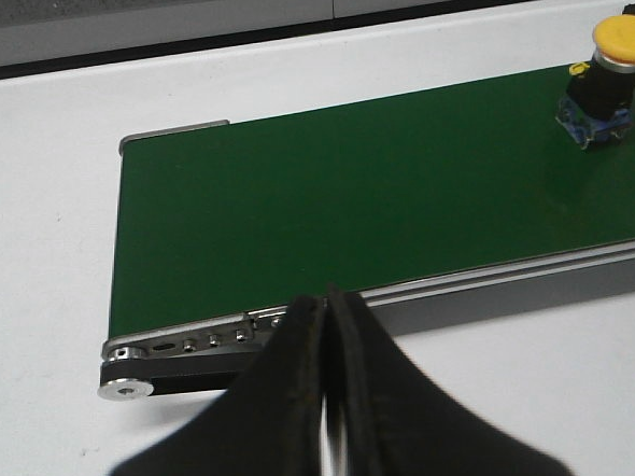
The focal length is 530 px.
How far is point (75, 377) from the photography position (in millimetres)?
354

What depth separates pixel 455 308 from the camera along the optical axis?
358mm

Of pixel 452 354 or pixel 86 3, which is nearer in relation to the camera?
pixel 452 354

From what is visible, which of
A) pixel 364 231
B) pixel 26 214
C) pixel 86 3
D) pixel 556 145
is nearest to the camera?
pixel 364 231

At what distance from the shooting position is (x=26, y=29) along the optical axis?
0.498 meters

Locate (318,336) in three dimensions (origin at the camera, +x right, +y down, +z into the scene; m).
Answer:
(0.000, 0.017, 0.092)

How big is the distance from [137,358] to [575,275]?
284 mm

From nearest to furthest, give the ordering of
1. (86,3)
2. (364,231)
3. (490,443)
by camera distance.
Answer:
(490,443) → (364,231) → (86,3)

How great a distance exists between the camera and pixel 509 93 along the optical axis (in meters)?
0.373

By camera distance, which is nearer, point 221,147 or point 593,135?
point 593,135

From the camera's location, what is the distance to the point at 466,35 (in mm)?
518

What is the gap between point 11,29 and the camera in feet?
1.627

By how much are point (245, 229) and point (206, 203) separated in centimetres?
3.6

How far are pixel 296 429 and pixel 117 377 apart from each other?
244 mm

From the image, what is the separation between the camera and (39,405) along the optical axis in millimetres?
346

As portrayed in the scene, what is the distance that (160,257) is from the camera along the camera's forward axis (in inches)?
12.67

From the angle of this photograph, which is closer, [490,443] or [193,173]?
[490,443]

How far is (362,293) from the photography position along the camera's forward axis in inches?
11.70

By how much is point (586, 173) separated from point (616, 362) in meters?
0.118

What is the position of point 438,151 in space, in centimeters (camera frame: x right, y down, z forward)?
(8.0, -5.7, 34.8)

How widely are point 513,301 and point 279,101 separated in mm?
270

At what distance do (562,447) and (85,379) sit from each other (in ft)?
0.963

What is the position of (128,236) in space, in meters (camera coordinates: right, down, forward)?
(-0.118, -0.001, 0.333)
